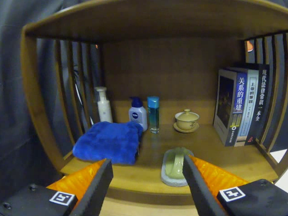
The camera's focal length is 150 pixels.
| the lidded teacup @ (187, 119) est. width | 8 cm |
| deeper of the folded blue towel @ (108, 141) and the worktop @ (143, 178) | The folded blue towel |
| depth at the lidded teacup @ (187, 119) | 48 cm |
